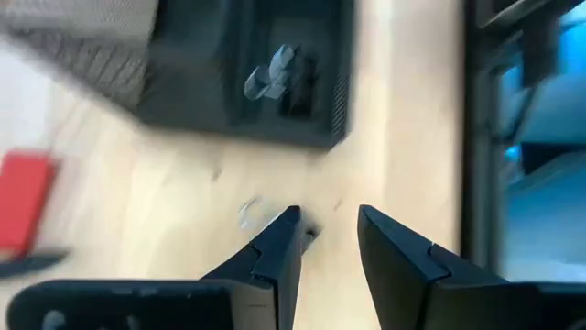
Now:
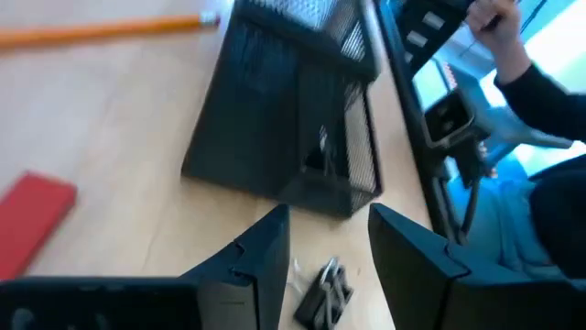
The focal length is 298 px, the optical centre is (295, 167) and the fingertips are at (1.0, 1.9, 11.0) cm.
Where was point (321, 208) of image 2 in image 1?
[296, 143]
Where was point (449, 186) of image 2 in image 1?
[503, 79]
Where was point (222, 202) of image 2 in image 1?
[187, 148]
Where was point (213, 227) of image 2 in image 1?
[182, 178]
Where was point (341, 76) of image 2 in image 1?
out of view
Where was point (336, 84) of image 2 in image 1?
out of view
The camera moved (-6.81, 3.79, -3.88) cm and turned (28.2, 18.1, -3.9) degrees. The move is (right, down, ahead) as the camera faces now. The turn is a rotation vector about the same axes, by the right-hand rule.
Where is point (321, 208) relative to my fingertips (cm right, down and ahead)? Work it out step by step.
Same point in image 1: (296, 143)
Lens distortion: small
Corrected for the turn = (296, 143) rotated by (-28.2, -18.1, 3.9) degrees = (189, 298)
Disparity in x = 189 - 321 = -132 px
Pixels from centre = 189 - 295 = -106 px
Depth = (focal length * move right - pixels from centre * move ahead) / disparity = (298 * (-6.81) - (-106) * (-3.88)) / (-132) = (-2029.38 - 411.28) / (-132) = -2440.66 / (-132) = 18.5 cm
Right of the camera = (x - centre x) * depth / focal length = (321 - 295) * 18.5 / 298 = 1.6 cm
Down from the camera = (y - centre y) * depth / focal length = (208 - 167) * 18.5 / 298 = 2.5 cm
Offset = (right, down, depth) - fingertips = (1.6, 2.5, 18.5) - (1.0, 1.9, 11.0) = (0.6, 0.6, 7.5) cm
Would closing now pinch that exact spot? no
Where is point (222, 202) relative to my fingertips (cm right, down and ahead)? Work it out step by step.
Same point in image 1: (187, 148)
Lens distortion: small
Corrected for the turn = (187, 148) rotated by (-28.2, -18.1, 3.9) degrees = (37, 303)
Disparity in x = 37 - 222 = -185 px
Pixels from centre = 37 - 295 = -258 px
Depth = (focal length * move right - pixels from centre * move ahead) / disparity = (298 * (-6.81) - (-258) * (-3.88)) / (-185) = (-2029.38 - 1001.04) / (-185) = -3030.42 / (-185) = 16.4 cm
Right of the camera = (x - centre x) * depth / focal length = (222 - 295) * 16.4 / 298 = -4.0 cm
Down from the camera = (y - centre y) * depth / focal length = (202 - 167) * 16.4 / 298 = 1.9 cm
Offset = (right, down, depth) - fingertips = (-4.0, 1.9, 16.4) - (1.0, 1.9, 11.0) = (-5.0, 0.0, 5.4) cm
Would closing now pinch that exact spot? no
